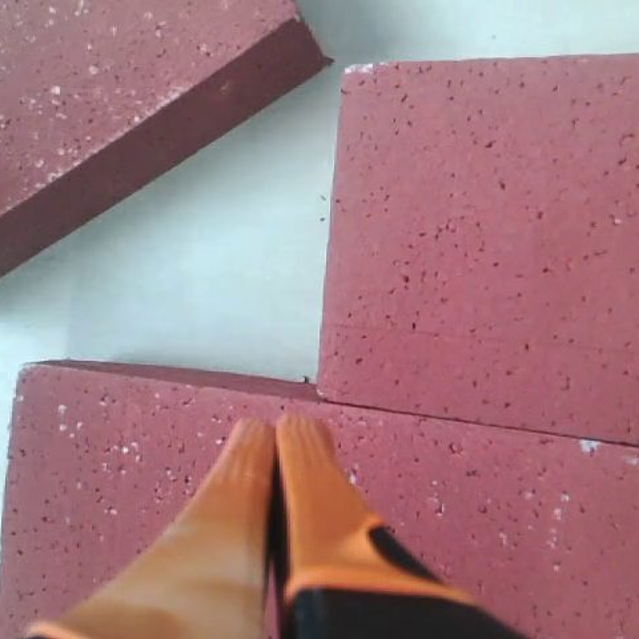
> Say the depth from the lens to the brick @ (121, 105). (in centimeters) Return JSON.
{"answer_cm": 25.4}
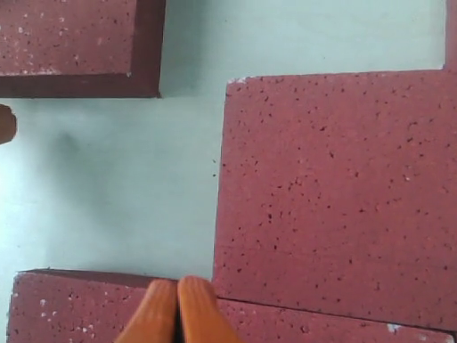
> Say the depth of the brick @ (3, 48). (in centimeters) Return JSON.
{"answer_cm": 29.3}
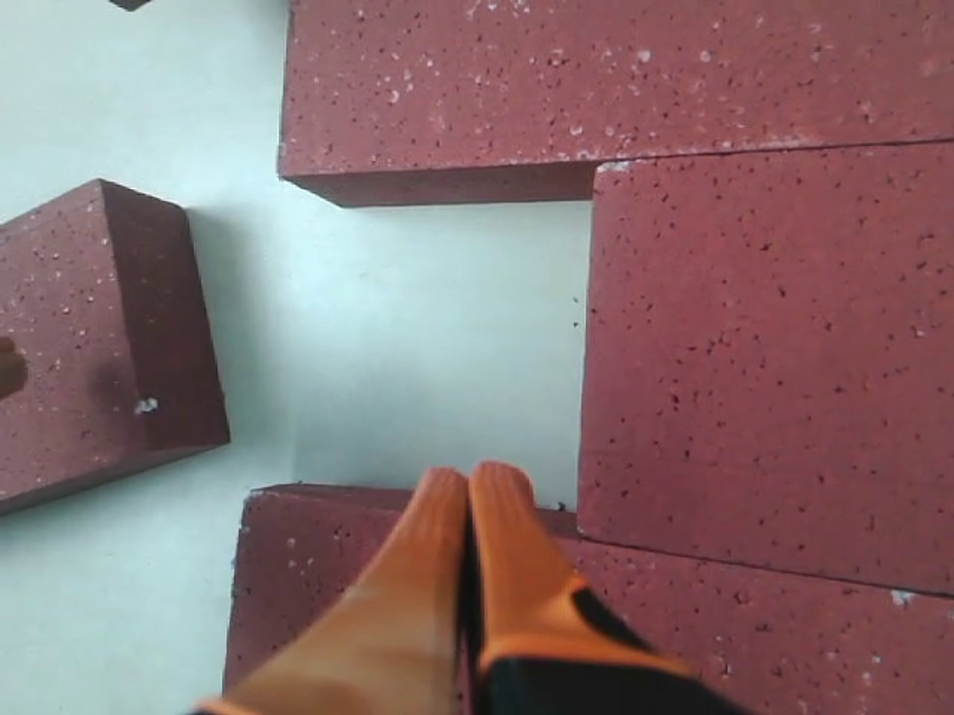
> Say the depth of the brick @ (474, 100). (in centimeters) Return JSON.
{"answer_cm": 26.2}
